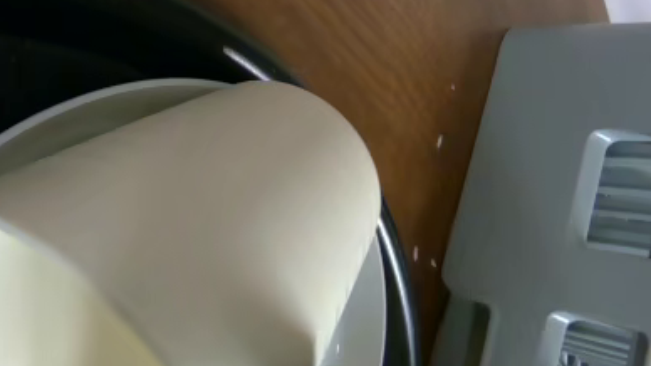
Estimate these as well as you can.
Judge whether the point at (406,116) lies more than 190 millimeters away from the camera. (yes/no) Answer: Yes.
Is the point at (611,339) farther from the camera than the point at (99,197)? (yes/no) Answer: Yes.
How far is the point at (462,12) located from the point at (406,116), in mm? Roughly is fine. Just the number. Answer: 76
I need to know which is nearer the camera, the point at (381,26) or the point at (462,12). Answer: point at (381,26)
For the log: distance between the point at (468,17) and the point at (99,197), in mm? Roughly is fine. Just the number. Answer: 268
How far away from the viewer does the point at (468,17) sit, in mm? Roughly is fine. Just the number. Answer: 308
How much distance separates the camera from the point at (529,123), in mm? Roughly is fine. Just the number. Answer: 313
